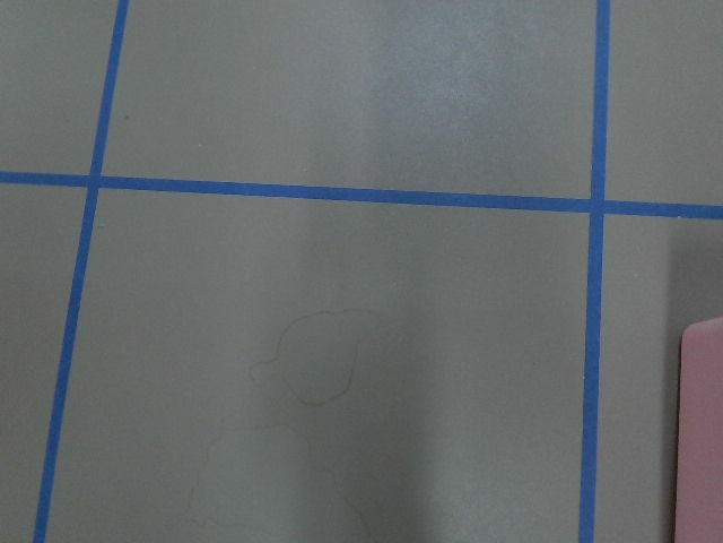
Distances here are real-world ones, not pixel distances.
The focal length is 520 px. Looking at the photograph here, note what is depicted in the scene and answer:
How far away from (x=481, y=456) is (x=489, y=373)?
0.058 m

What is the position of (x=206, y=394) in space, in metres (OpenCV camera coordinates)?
(-0.121, 0.096, 0.403)

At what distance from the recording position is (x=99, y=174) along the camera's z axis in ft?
1.442

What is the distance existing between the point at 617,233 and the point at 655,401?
0.120 m

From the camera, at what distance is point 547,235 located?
0.386m

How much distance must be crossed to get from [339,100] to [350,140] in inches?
1.41

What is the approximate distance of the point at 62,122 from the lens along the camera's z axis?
1.476 feet

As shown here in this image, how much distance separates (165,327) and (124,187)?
12.4cm

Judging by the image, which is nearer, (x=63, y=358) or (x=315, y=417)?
(x=315, y=417)

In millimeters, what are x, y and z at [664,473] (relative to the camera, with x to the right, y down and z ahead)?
(206, 139, 355)

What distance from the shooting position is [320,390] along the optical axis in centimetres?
39.2

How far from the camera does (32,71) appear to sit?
1.510 feet

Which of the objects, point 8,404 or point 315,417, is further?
point 8,404

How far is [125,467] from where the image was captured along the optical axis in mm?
403

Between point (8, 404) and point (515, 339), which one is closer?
point (515, 339)

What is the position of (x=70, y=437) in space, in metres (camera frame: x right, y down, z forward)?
(-0.231, 0.132, 0.412)

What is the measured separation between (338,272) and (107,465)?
0.767ft

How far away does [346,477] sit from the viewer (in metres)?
0.382

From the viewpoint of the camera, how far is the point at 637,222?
1.243 feet

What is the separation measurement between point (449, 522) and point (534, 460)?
74mm

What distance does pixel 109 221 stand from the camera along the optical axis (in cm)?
43.3
